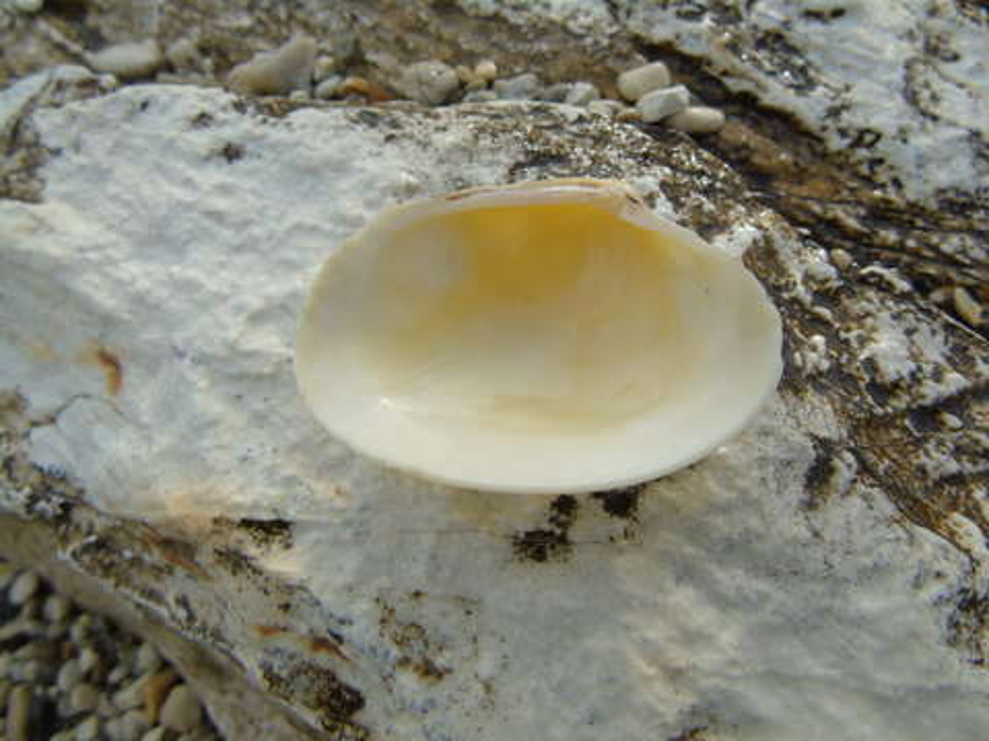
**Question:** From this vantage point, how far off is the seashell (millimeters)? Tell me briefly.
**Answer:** From where the picture was taken, the seashell is about 103 millimeters away.

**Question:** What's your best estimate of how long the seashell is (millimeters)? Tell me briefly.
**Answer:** The overall length of the seashell works out to 42 millimeters.

